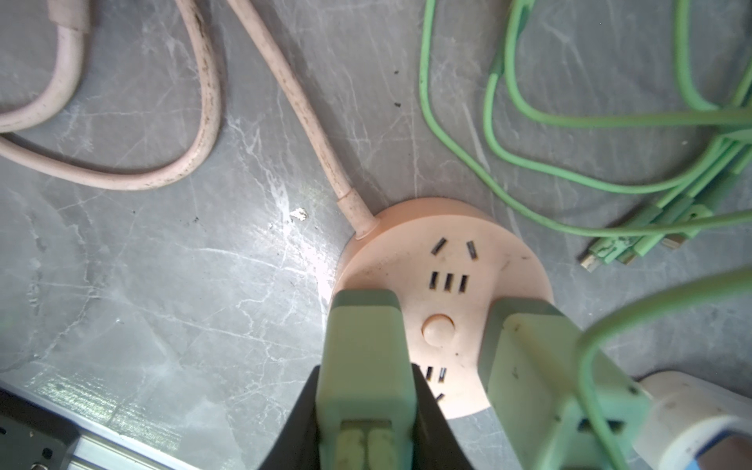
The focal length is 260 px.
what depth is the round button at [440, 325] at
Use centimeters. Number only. 10.9
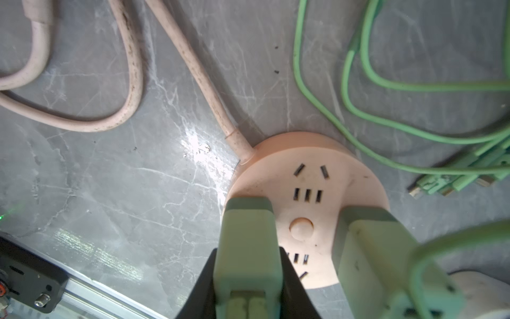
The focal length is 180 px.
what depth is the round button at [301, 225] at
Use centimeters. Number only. 10.5
